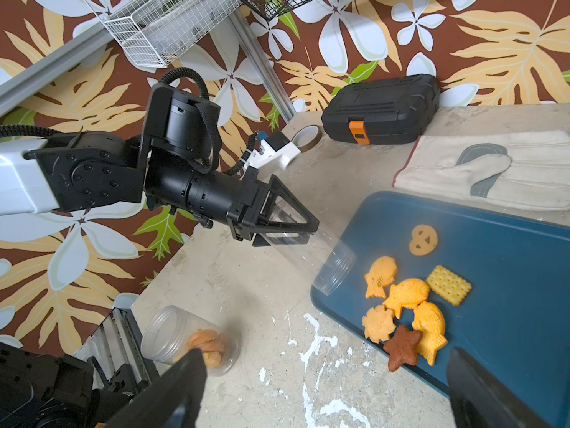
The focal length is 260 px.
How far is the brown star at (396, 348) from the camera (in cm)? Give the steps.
Real span ≈ 4.0 cm
Opposite edges: (383, 346), (416, 351)
Span in pixels = √((416 - 383)² + (351 - 346)²) = 33 px
Depth = focal length · real span / span in pixels = 260 · 4.0 / 33 = 31.5 cm
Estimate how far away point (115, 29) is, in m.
0.50
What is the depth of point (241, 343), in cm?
42.5
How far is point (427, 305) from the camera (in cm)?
31.2
